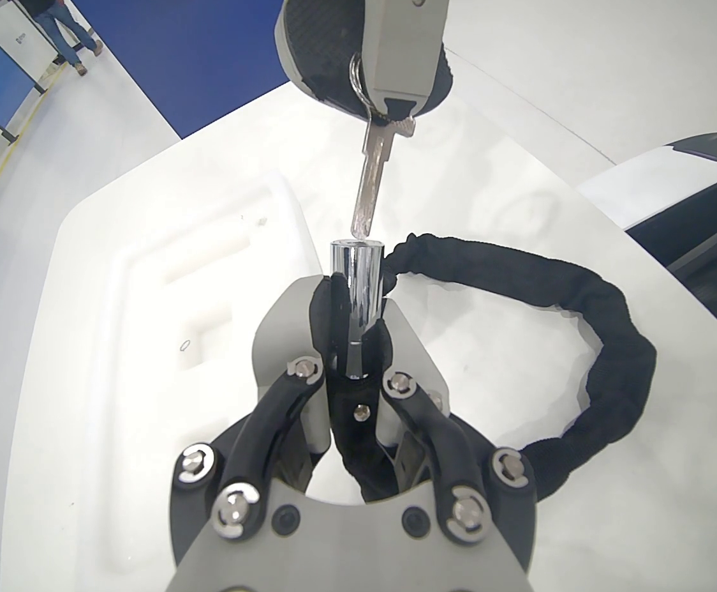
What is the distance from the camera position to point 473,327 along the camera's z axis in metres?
0.216

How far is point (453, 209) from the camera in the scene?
0.899 ft

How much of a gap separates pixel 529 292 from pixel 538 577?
16.2 centimetres

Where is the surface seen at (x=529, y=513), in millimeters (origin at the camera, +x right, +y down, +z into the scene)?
(37, 47, 63)

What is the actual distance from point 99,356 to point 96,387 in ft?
0.100

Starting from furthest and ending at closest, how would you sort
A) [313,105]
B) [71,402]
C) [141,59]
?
[141,59] → [313,105] → [71,402]

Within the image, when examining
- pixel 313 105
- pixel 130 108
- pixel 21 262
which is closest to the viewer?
pixel 313 105

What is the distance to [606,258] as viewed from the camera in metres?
0.214

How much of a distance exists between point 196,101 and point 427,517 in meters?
1.010

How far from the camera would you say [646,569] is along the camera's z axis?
13.0cm

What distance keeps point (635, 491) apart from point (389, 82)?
222 mm

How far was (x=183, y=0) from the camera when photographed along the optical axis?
0.618 metres

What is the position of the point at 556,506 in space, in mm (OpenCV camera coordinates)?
(106, 112, 155)

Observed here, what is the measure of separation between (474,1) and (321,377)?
8.264 ft

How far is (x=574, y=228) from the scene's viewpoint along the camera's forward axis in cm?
23.2

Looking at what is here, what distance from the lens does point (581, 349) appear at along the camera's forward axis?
0.189m

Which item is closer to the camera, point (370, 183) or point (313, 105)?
point (370, 183)

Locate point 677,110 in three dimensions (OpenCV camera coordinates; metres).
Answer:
(1.137, -0.662, 1.013)

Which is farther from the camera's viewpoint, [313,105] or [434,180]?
[313,105]

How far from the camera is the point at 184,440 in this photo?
0.665 ft

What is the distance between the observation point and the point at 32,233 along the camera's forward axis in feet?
6.384

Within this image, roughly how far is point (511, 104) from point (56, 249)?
153.0 centimetres
